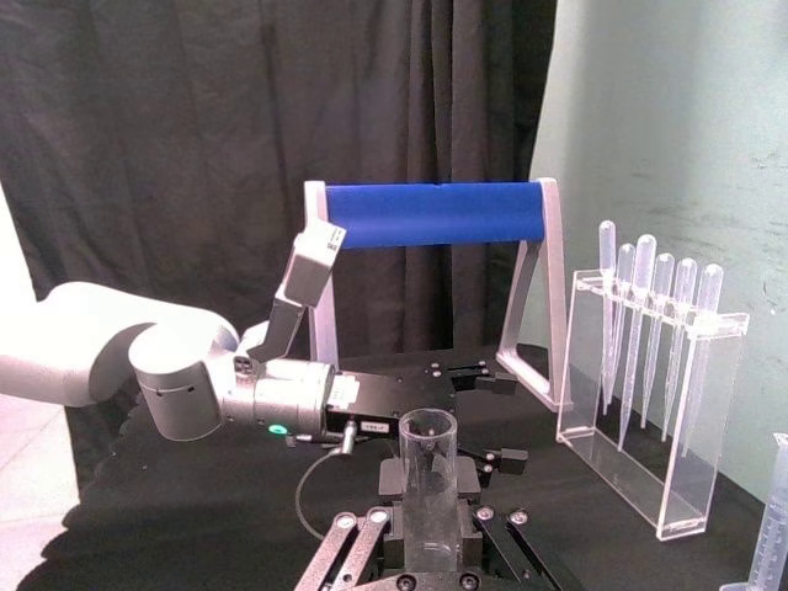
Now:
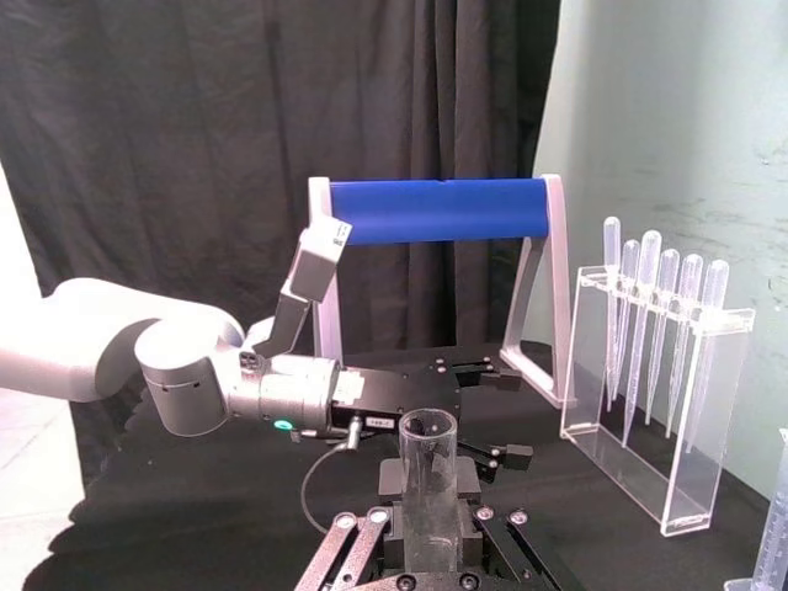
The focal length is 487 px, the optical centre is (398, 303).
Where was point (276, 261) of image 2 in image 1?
[271, 265]
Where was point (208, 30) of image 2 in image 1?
[205, 33]
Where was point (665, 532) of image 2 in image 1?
[661, 536]
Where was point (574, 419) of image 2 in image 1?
[570, 422]
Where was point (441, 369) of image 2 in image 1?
[436, 374]
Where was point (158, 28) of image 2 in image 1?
[154, 32]
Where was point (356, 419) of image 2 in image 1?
[351, 423]
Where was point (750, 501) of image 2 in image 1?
[745, 505]
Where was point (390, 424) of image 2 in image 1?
[385, 428]
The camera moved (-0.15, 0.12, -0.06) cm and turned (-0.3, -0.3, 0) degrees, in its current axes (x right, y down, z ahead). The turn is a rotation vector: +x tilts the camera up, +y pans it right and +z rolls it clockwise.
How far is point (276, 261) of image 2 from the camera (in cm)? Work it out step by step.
Match in image 1: (271, 265)
Lens distortion: small
Without the rotation = (271, 265) rotated by (0.3, 0.3, 0) degrees = (274, 262)
Shift in x = 274 - 276 = -2 px, too small to triangulate
Estimated depth: about 120.4 cm
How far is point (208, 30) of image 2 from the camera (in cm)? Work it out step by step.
Match in image 1: (205, 33)
Lens distortion: small
Without the rotation = (205, 33) rotated by (0.3, 0.3, 0) degrees = (207, 30)
Shift in x = 207 - 208 = -1 px, too small to triangulate
Estimated depth: about 105.8 cm
